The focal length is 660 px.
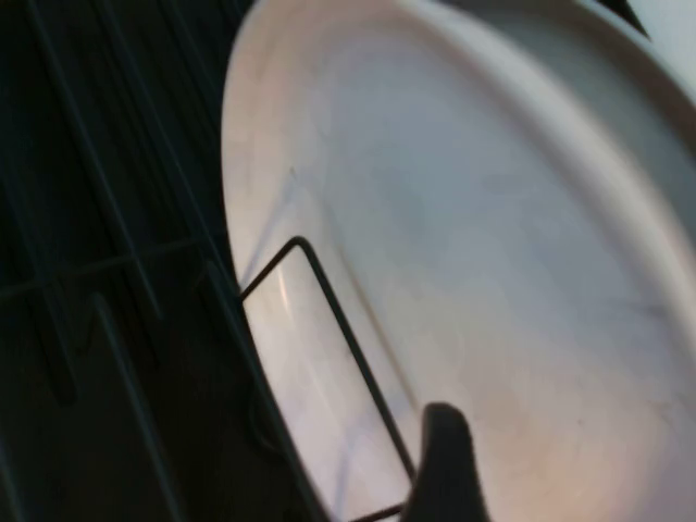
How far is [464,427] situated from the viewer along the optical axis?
0.342ft
